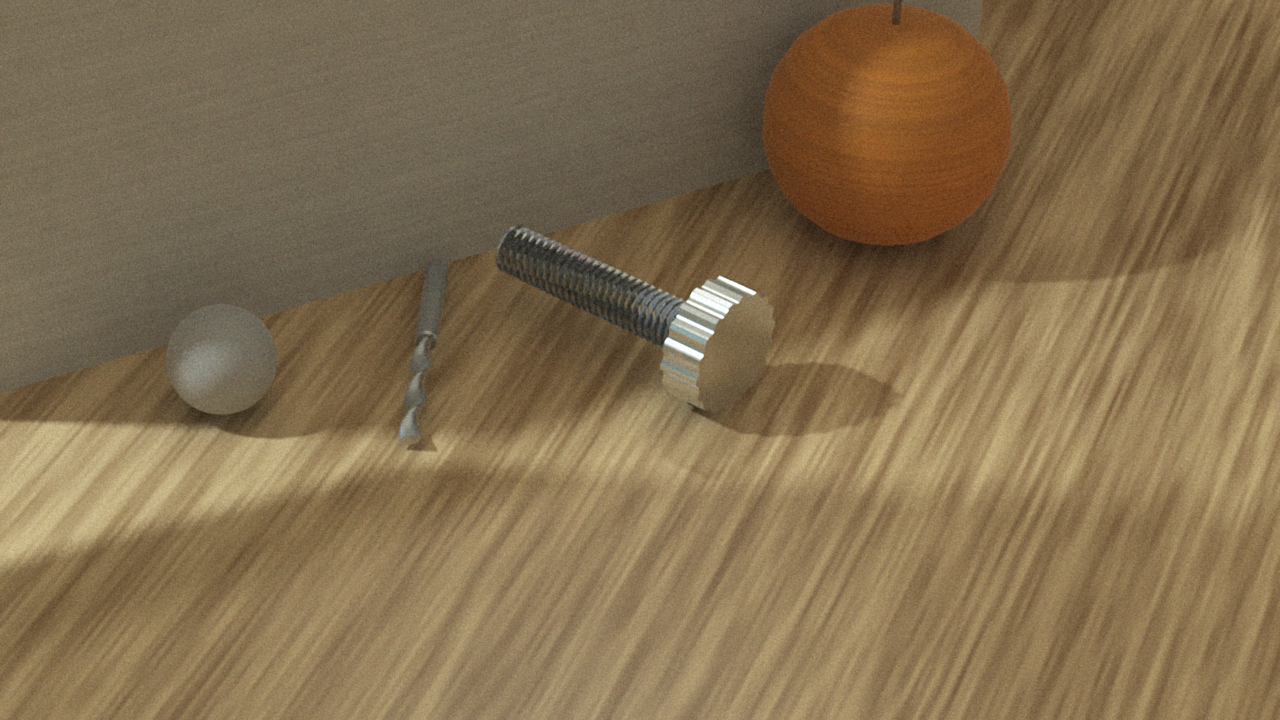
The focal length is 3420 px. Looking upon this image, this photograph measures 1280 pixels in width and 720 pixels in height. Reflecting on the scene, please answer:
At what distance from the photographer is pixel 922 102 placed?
41.15 inches

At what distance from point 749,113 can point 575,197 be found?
0.067m

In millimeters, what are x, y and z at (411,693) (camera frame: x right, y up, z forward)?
(-60, -88, 901)

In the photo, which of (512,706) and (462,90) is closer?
(512,706)

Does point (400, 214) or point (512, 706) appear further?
point (400, 214)

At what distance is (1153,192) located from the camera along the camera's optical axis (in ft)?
3.690

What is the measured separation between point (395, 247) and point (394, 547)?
0.138 m

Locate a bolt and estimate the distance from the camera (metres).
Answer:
(689,334), 0.990 metres

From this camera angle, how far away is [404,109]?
1033 mm

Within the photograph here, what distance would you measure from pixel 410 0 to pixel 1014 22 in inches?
11.30

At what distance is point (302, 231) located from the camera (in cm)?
103.6

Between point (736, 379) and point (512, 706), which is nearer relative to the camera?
point (512, 706)

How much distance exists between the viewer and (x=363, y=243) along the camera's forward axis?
41.40 inches

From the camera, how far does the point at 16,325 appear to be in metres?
0.997

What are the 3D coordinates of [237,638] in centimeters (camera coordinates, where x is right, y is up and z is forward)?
(-10.8, -7.5, 91.7)

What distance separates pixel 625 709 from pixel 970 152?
24.4 cm

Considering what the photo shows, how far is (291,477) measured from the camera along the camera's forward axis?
97.8 cm

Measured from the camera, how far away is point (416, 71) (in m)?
1.028
